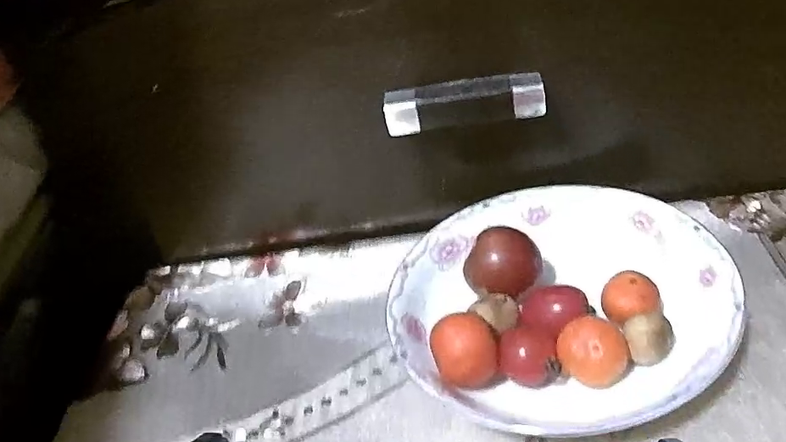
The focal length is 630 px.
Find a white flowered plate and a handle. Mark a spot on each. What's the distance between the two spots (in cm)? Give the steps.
White flowered plate: pixel (591, 232), depth ~ 36.5 cm
Handle: pixel (492, 98), depth ~ 33.2 cm
Gap across the image ~ 9.3 cm
Depth gap = 36.5 - 33.2 = 3.3 cm
Distance = sqrt(gap across the image**2 + depth gap**2) = sqrt(9.3**2 + 3.3**2) = 9.9 cm
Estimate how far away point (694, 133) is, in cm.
36.3
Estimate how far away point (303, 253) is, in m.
0.407
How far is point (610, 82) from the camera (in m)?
0.343
